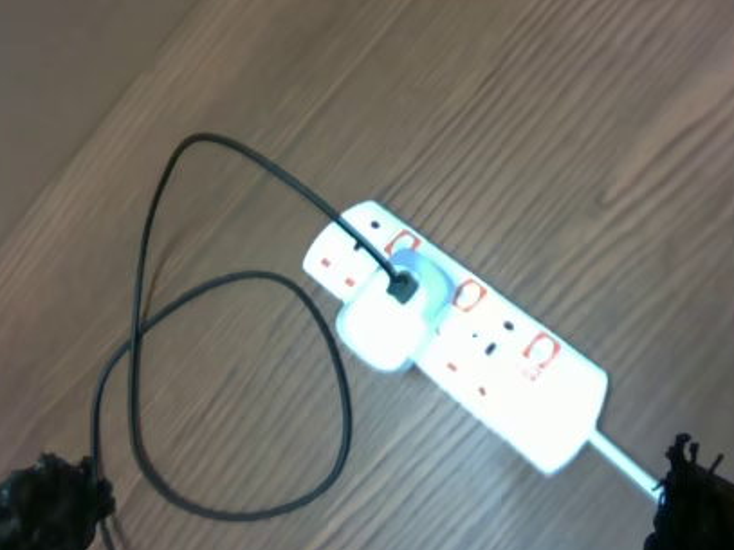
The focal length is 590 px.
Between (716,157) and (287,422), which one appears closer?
(716,157)

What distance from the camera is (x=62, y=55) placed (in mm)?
465

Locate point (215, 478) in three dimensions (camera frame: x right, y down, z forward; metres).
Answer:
(-0.105, 0.142, 0.410)

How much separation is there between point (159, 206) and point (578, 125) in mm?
324

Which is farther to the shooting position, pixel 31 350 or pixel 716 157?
pixel 31 350

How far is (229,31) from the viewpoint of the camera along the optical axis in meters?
0.495

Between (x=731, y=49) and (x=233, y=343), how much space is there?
1.261 feet

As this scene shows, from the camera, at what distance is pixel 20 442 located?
18.55 inches

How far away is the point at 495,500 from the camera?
0.348m

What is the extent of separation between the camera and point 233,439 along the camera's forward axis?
1.352 ft

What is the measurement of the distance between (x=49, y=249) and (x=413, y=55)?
0.345 m

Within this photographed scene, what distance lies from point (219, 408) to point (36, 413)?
168mm

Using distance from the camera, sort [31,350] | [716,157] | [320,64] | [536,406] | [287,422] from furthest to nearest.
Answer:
[31,350] → [320,64] → [287,422] → [716,157] → [536,406]

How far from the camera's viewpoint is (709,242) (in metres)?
0.340

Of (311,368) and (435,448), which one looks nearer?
(435,448)

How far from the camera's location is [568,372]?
32.6 centimetres

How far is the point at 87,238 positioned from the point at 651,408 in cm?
44.3

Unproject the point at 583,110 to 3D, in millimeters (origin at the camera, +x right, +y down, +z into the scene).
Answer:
(143, -108, 382)

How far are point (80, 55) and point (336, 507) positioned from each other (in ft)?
1.322

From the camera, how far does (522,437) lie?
32.7cm

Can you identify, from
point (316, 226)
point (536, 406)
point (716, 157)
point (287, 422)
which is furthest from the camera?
point (316, 226)

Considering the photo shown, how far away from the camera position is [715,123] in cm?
35.4

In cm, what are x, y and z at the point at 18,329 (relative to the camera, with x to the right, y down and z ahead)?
(-29.3, 4.6, 49.7)
